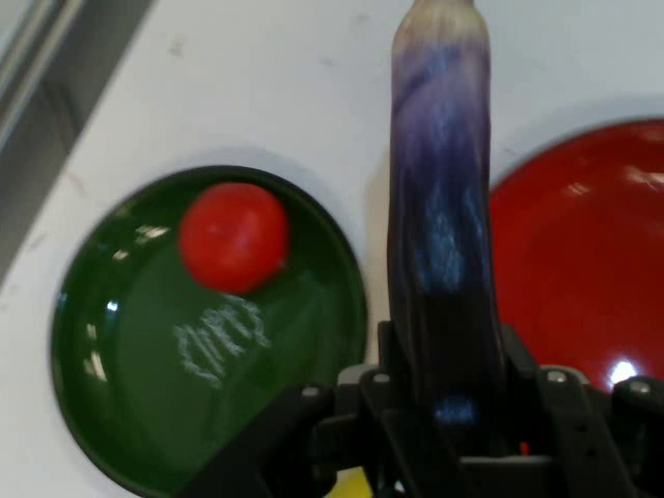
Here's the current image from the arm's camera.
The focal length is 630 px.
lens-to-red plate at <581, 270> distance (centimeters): 38.9
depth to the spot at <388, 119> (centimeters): 44.2
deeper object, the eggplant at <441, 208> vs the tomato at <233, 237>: tomato
